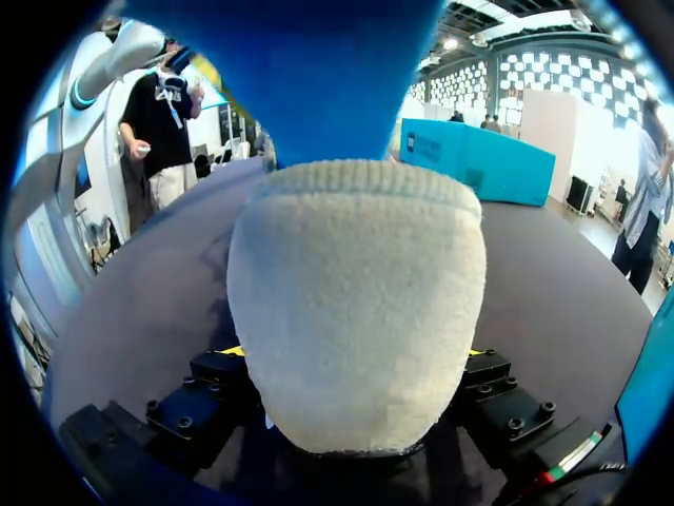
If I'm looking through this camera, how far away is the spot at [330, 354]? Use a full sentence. Along the camera's viewing axis, the spot at [330, 354] is 0.049 m out.
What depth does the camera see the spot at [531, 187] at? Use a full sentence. The picture puts the spot at [531, 187] at a depth of 0.356 m.
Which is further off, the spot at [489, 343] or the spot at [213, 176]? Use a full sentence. Checking the spot at [489, 343] against the spot at [213, 176], the farther from the camera turns out to be the spot at [213, 176].
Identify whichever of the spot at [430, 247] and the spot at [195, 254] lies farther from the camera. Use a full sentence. Between the spot at [195, 254] and the spot at [430, 247], the one that lies farther from the camera is the spot at [195, 254].
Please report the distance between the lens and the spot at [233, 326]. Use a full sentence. The distance between the lens and the spot at [233, 326] is 0.147 m.
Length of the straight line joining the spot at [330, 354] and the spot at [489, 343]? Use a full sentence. Going straight from the spot at [330, 354] to the spot at [489, 343] covers 0.141 m.
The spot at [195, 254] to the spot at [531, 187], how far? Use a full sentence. The spot at [195, 254] and the spot at [531, 187] are 0.629 m apart.
